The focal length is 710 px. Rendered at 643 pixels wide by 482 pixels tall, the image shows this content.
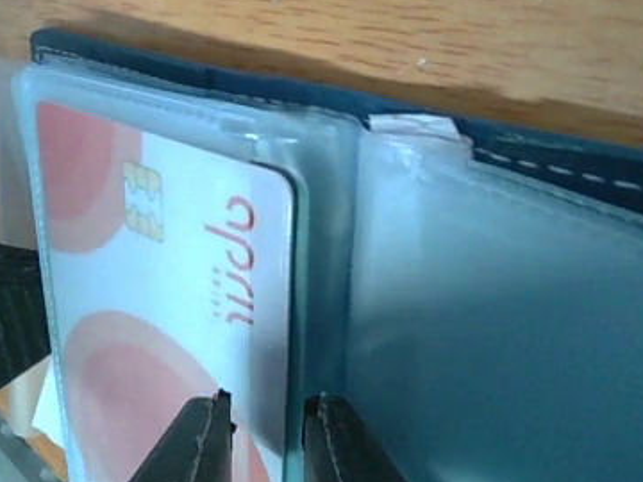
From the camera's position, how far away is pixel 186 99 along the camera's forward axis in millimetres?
90

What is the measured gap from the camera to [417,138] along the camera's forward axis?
7.7cm

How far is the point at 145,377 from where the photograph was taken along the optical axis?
0.114 meters

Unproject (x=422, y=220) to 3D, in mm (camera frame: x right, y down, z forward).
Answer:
(11, -2, 77)

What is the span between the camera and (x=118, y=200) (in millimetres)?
103

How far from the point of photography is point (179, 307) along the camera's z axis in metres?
0.101

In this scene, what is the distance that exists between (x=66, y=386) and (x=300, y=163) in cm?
7.9

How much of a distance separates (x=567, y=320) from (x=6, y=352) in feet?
0.356

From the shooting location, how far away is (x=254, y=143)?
0.277 ft

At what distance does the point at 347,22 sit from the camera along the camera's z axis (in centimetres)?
8.4

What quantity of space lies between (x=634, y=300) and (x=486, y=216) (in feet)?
0.051

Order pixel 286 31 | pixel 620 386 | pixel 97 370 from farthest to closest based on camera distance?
pixel 97 370
pixel 286 31
pixel 620 386

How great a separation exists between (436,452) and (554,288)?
0.028 m

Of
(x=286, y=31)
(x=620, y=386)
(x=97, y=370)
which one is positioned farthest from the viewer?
(x=97, y=370)

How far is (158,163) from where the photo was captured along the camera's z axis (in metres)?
0.095

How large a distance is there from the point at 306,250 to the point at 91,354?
58mm

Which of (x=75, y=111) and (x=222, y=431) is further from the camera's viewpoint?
(x=75, y=111)

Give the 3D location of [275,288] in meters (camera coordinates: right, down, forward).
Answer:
(-0.006, 0.006, 0.088)

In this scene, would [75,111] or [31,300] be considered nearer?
[75,111]

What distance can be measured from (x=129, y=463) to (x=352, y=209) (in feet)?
0.231

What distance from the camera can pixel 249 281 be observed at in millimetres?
91

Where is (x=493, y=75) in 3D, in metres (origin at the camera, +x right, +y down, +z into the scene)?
(0.018, -0.017, 0.074)

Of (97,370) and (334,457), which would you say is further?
(97,370)
